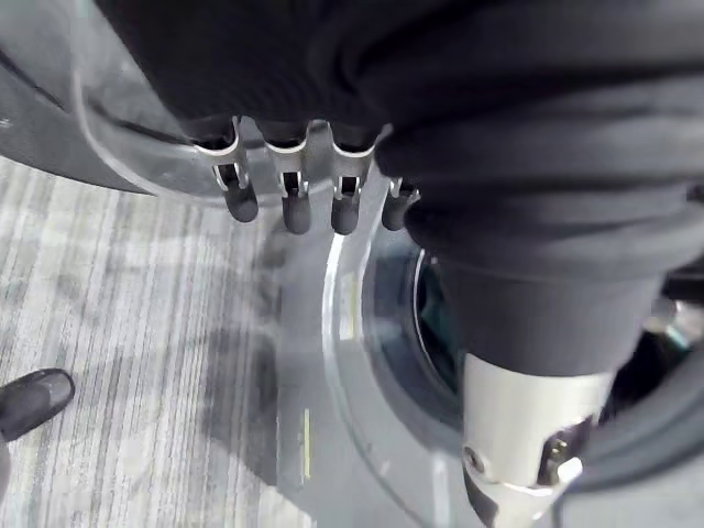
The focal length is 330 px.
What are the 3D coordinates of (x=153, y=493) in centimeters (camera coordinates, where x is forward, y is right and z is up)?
(47.8, -29.8, -31.4)

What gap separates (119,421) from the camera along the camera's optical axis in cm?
47.6

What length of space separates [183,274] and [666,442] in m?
0.605

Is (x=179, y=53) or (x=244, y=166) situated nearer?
(x=179, y=53)

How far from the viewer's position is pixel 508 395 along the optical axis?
8.6cm

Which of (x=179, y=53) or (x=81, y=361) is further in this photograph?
(x=81, y=361)

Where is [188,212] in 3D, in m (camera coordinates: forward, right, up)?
(0.583, -0.301, 0.109)

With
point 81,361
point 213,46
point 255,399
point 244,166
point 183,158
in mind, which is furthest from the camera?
point 255,399

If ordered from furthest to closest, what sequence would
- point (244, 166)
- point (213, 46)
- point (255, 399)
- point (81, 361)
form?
point (255, 399) > point (81, 361) > point (244, 166) > point (213, 46)

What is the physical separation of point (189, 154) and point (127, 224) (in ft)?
1.096

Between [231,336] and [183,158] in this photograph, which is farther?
[231,336]

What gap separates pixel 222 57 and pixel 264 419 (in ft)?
1.956

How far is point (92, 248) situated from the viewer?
50.1cm

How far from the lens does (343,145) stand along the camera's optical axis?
0.126 meters

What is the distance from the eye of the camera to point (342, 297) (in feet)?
1.685

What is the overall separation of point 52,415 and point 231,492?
273mm

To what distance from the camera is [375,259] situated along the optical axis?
48.1cm

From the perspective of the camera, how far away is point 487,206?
0.189 feet

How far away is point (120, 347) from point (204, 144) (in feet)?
1.646

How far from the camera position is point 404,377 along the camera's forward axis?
16.37 inches

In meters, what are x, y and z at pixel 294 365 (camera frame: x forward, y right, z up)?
(0.610, -0.122, -0.167)

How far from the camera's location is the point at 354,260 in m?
0.500

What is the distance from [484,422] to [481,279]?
55 millimetres
